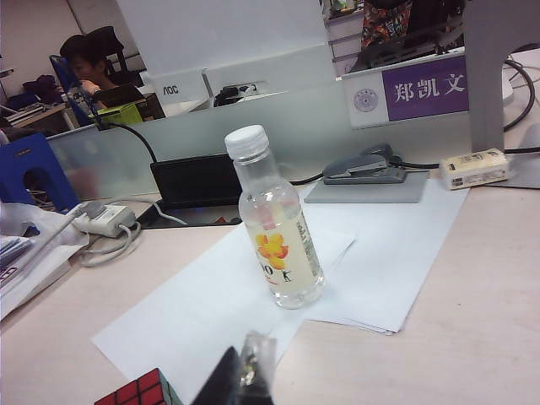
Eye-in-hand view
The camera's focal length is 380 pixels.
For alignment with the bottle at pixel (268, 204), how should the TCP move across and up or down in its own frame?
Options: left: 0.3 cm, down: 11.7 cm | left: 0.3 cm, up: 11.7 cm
left: 0.3 cm, down: 11.7 cm
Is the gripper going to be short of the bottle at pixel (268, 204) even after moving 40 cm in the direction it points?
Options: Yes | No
No
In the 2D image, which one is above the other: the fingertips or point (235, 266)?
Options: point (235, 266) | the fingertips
point (235, 266)
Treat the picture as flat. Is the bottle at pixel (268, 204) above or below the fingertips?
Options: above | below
above
